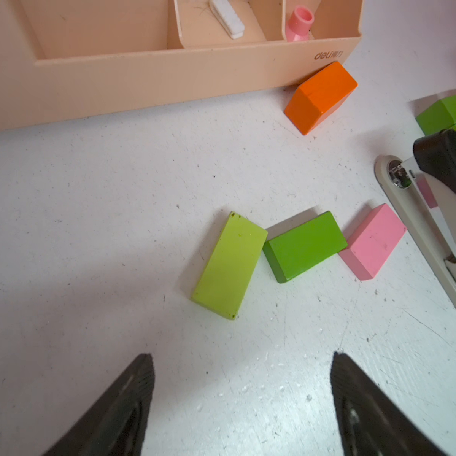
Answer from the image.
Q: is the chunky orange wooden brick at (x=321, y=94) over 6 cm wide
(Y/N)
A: N
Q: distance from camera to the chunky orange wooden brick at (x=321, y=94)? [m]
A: 0.209 m
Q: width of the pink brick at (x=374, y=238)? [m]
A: 0.031 m
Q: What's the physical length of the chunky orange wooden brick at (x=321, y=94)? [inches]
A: 2.5 in
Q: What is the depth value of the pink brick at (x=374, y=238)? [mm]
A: 199 mm
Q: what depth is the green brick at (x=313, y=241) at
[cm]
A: 18.3 cm
